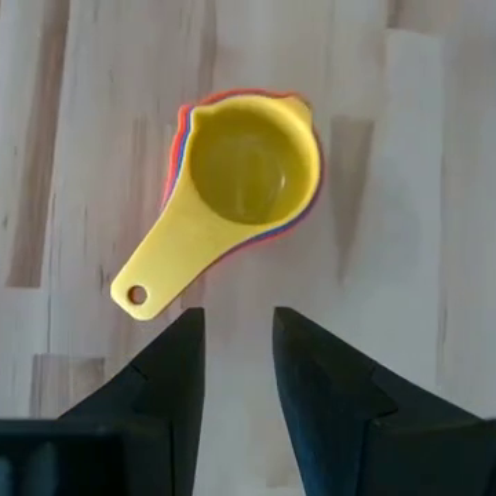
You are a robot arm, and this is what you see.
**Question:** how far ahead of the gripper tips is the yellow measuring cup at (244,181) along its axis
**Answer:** 16.8 centimetres

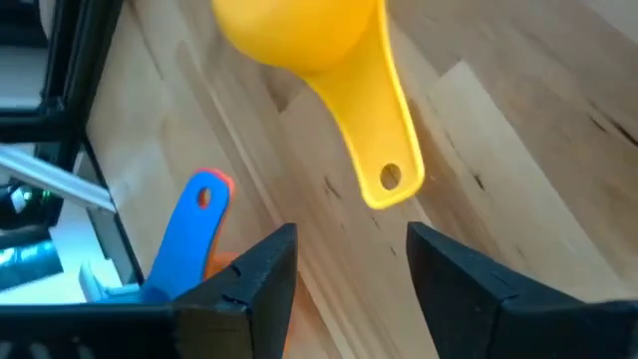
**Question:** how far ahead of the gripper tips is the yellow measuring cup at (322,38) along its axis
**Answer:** 4.2 centimetres

